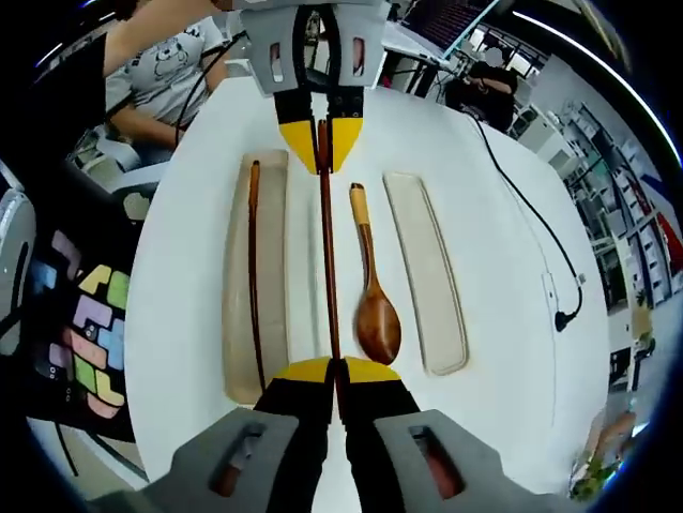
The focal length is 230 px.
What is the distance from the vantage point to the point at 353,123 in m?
0.131

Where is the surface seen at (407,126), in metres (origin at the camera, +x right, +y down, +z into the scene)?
(0.116, -0.227, 0.337)

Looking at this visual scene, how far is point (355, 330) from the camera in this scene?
0.613 ft

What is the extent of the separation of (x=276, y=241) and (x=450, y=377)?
21.7cm

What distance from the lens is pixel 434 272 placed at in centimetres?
22.7

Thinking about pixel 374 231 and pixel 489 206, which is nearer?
pixel 374 231

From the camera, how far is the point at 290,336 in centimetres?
17.4

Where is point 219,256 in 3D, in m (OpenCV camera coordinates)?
(-0.112, 0.000, 0.187)

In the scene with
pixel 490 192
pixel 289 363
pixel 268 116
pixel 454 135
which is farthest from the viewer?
pixel 454 135

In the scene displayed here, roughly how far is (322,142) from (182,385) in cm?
23.3

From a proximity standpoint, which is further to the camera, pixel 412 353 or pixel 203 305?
pixel 412 353

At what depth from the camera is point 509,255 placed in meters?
0.268

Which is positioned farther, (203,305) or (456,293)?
(456,293)

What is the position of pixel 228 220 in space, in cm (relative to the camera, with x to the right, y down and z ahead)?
(-11.2, -3.6, 20.3)

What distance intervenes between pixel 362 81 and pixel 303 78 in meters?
0.037

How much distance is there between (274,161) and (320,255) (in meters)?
0.132

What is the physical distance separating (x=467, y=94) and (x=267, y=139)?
6.924 ft

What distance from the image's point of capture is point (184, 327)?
0.154 m

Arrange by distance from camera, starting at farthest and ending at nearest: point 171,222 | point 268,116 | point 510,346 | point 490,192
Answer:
1. point 490,192
2. point 268,116
3. point 510,346
4. point 171,222

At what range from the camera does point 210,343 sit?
0.155 m

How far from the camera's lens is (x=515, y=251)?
0.276 m

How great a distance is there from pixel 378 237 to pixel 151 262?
0.778 feet

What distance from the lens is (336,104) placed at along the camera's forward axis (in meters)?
0.121
